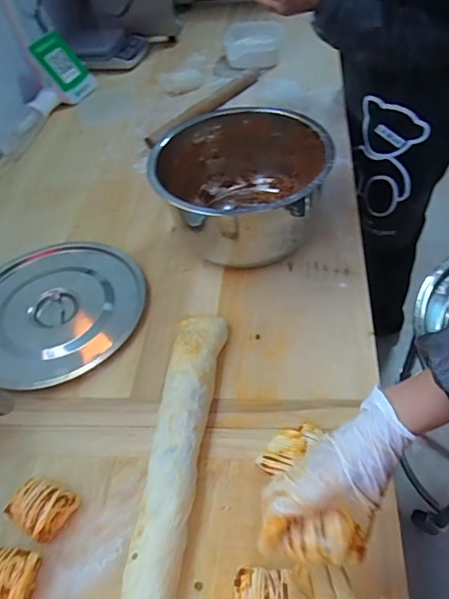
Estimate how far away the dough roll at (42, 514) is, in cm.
53.9
